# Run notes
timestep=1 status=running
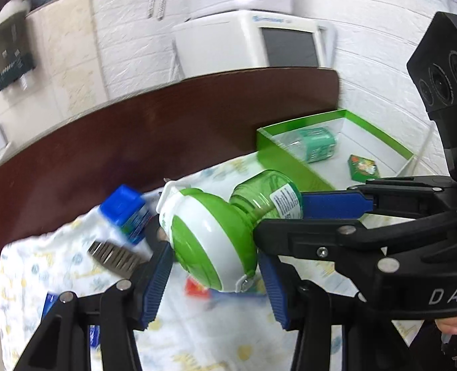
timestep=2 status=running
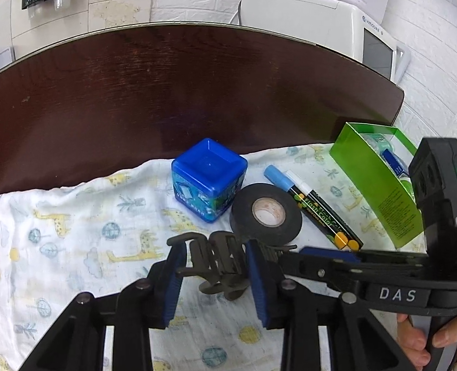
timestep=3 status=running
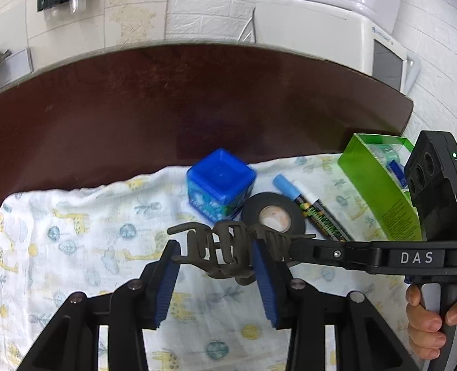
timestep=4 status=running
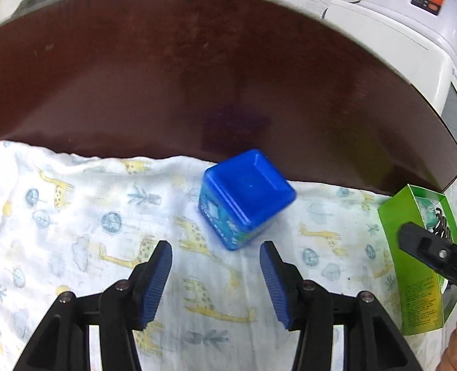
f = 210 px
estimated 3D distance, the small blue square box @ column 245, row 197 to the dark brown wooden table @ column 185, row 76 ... 9.0 centimeters
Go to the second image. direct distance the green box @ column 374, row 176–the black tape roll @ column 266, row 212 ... 19.0 centimeters
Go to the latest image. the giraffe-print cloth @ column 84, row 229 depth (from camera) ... 14.0 centimeters
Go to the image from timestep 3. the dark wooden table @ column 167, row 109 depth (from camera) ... 17.7 centimeters
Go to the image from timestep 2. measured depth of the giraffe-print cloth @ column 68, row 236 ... 15.8 centimeters
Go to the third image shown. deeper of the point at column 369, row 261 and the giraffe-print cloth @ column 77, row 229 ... The giraffe-print cloth @ column 77, row 229
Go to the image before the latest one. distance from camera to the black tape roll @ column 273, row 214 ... 21.9 centimeters
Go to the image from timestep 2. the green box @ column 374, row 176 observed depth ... 24.7 centimeters
